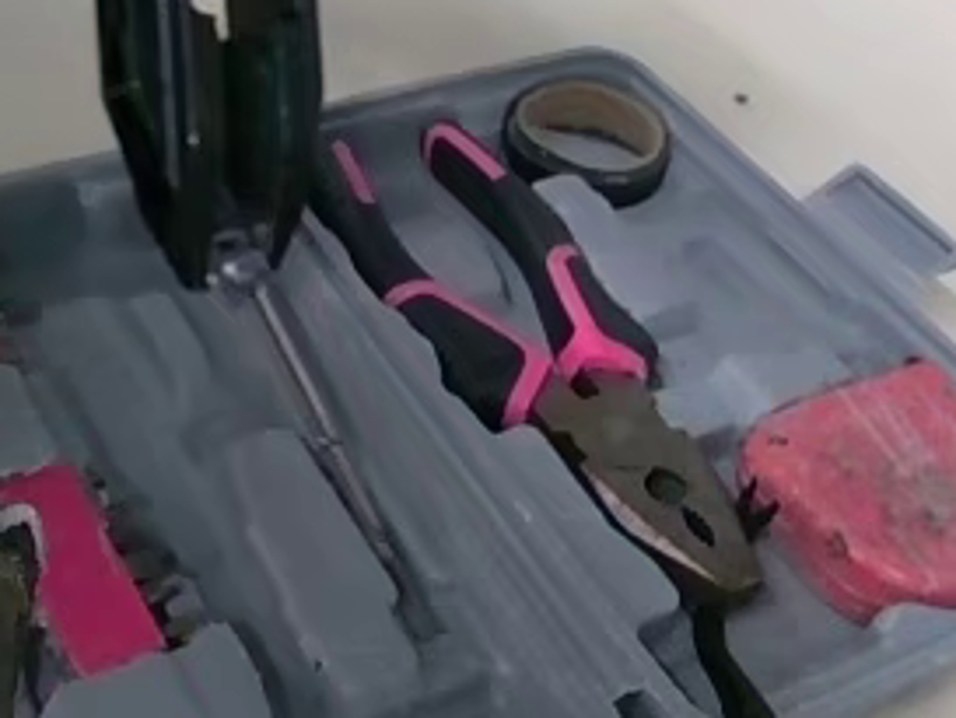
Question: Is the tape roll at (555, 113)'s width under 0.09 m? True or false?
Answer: True.

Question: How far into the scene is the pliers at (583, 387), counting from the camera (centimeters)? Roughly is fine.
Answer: 30 cm.

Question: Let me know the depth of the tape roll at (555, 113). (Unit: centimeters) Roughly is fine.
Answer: 36 cm.

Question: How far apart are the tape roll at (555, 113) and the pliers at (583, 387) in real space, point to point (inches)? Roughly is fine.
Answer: 4 in.

